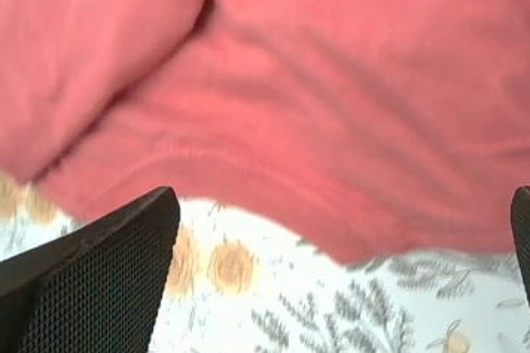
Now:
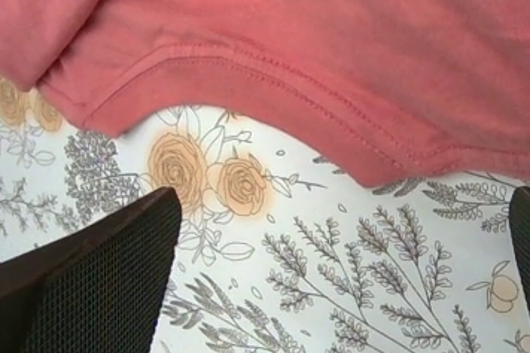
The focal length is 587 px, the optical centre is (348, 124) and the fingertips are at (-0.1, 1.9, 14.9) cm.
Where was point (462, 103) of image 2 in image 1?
[420, 196]
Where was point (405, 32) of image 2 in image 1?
[375, 142]
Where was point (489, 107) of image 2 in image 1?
[440, 200]
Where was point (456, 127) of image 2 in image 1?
[416, 214]
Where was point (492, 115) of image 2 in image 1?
[443, 205]
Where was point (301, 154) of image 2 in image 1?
[284, 239]
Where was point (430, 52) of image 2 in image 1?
[395, 158]
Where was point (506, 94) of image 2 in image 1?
[454, 190]
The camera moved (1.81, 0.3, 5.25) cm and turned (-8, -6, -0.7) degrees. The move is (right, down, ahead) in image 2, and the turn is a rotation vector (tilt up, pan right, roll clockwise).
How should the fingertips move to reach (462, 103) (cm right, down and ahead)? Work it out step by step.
Same point in image 1: (420, 196)
Lens distortion: small
Without the rotation = (420, 196) rotated by (8, 6, 0.7) degrees = (482, 115)
Parallax in x = 482 - 462 = 20 px
Pixels from centre = 482 - 348 = 134 px
Depth = (focal length * move right - pixels from centre * move ahead) / parallax = (587 * 1.81 - 134 * 5.25) / 20 = (1062.47 - 703.5) / 20 = 358.97 / 20 = 17.9 cm
Right of the camera = (x - centre x) * depth / focal length = (462 - 348) * 17.9 / 587 = 3.5 cm
Down from the camera = (y - centre y) * depth / focal length = (103 - 124) * 17.9 / 587 = -0.6 cm
From the fingertips = (right, down, depth) - fingertips = (3.5, -0.6, 17.9) - (-0.1, 1.9, 14.9) = (3.6, -2.5, 3.0) cm
If I closed now, would that point be between the fingertips? no
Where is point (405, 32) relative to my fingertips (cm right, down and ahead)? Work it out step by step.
Same point in image 1: (375, 142)
Lens distortion: small
Without the rotation = (375, 142) rotated by (8, 6, 0.7) degrees = (438, 60)
Parallax in x = 438 - 405 = 33 px
Pixels from centre = 438 - 348 = 90 px
Depth = (focal length * move right - pixels from centre * move ahead) / parallax = (587 * 1.81 - 90 * 5.25) / 33 = (1062.47 - 472.5) / 33 = 589.97 / 33 = 17.9 cm
Right of the camera = (x - centre x) * depth / focal length = (405 - 348) * 17.9 / 587 = 1.7 cm
Down from the camera = (y - centre y) * depth / focal length = (32 - 124) * 17.9 / 587 = -2.8 cm
From the fingertips = (right, down, depth) - fingertips = (1.7, -2.8, 17.9) - (-0.1, 1.9, 14.9) = (1.8, -4.7, 3.0) cm
If I closed now, would that point be between the fingertips? no
